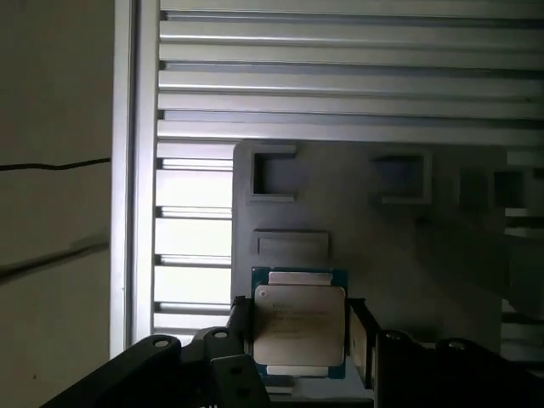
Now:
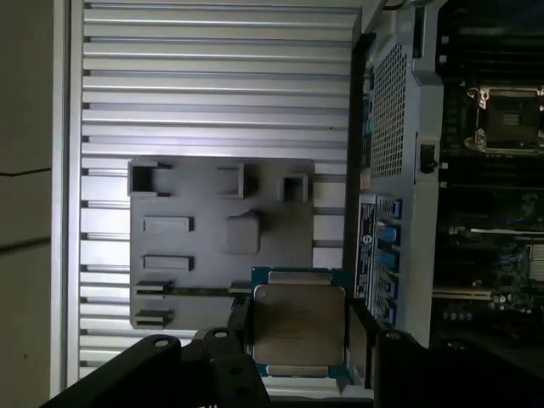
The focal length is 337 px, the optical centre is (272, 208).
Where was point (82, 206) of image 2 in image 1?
[156, 215]
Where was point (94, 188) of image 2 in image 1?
[175, 188]
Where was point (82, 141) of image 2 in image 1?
[158, 120]
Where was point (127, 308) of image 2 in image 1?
hidden
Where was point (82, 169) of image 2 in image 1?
[157, 160]
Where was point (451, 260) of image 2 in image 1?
out of view
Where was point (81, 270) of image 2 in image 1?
[154, 311]
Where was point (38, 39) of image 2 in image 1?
[47, 21]
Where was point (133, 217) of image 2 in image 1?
[236, 231]
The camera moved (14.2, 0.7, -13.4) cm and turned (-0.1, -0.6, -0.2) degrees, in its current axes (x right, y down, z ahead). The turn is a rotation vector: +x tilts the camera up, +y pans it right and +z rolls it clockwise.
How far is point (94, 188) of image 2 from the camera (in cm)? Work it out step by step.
Match in image 1: (175, 188)
Lens distortion: small
Without the rotation = (175, 188) rotated by (0.1, 0.6, 0.2) degrees = (179, 187)
Shift in x = 179 - 94 = 85 px
Pixels from centre = 179 - 272 = -93 px
Depth = (focal length * move right - pixels from centre * move ahead) / shift = (337 * 14.2 - (-93) * (-13.4)) / 85 = (4785.4 - 1246.2) / 85 = 3539.2 / 85 = 41.6 cm
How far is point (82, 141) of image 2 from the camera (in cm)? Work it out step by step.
Match in image 1: (158, 120)
Lens distortion: small
Without the rotation = (158, 120) rotated by (0.1, 0.6, 0.2) degrees = (162, 119)
Shift in x = 162 - 82 = 80 px
Pixels from centre = 162 - 272 = -110 px
Depth = (focal length * move right - pixels from centre * move ahead) / shift = (337 * 14.2 - (-110) * (-13.4)) / 80 = (4785.4 - 1474) / 80 = 3311.4 / 80 = 41.4 cm
